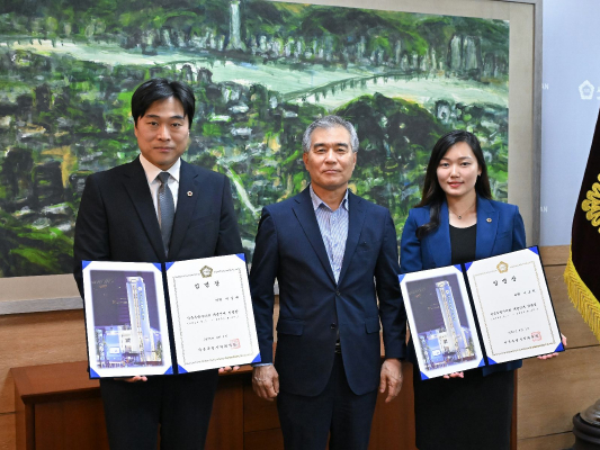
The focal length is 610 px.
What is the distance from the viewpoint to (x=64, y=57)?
240cm

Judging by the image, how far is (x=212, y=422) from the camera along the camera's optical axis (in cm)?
239

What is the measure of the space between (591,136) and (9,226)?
2863 millimetres

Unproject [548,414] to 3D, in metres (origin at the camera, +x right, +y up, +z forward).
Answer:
(1.36, -1.04, 3.33)

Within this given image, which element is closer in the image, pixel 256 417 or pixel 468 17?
pixel 256 417

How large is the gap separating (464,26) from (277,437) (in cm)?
213

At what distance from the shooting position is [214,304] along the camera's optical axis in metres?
1.77

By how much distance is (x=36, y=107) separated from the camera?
2.38m

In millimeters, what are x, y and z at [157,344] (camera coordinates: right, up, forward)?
(-393, -330, 1701)

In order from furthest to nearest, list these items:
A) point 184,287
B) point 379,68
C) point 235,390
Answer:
1. point 379,68
2. point 235,390
3. point 184,287

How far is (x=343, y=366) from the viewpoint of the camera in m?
1.85

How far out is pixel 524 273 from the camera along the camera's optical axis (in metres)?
1.98

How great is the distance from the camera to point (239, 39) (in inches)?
104

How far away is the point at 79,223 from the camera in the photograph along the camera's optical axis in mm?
1773

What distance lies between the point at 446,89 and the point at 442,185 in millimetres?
1121

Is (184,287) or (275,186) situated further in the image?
(275,186)

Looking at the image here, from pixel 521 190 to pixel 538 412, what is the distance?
121cm

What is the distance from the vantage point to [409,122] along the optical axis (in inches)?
117

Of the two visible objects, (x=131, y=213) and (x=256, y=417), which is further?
(x=256, y=417)

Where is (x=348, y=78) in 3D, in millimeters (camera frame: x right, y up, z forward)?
(225, 681, 2847)

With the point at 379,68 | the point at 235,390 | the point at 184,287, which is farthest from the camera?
the point at 379,68

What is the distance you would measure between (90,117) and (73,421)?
1149mm

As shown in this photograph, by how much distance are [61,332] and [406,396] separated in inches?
57.6
